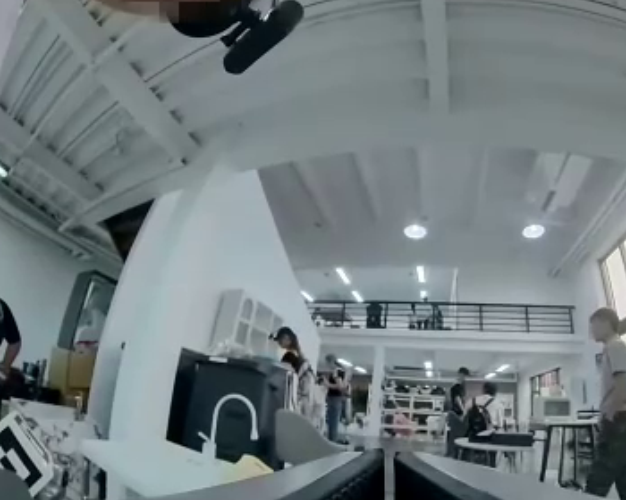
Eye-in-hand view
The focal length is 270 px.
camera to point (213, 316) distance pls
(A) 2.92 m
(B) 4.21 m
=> (A)
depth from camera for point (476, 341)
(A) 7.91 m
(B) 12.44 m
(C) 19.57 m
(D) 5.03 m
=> (D)
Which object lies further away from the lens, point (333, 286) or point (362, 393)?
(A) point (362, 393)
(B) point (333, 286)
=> (B)
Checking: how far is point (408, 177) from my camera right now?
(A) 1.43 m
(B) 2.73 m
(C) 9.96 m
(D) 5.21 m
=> (D)
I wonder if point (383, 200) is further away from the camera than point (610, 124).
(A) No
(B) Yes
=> (B)
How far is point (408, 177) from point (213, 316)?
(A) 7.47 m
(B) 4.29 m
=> (B)
